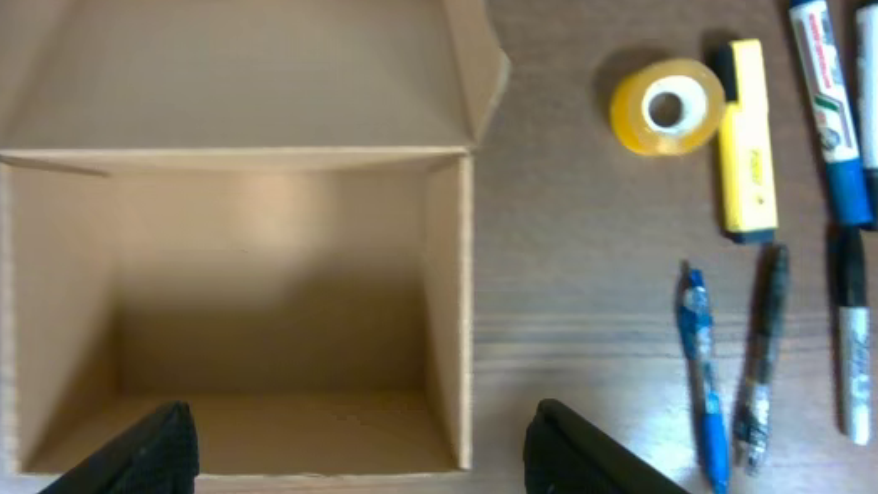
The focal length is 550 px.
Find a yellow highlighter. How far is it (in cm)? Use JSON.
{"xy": [736, 64], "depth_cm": 30.7}
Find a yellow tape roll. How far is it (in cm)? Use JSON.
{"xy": [666, 113], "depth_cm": 32.3}
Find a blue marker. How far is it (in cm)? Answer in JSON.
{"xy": [811, 22], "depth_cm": 30.9}
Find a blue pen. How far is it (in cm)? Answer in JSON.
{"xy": [696, 315], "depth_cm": 32.5}
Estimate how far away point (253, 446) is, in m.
0.255
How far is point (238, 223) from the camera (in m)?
0.319
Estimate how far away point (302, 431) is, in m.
0.274
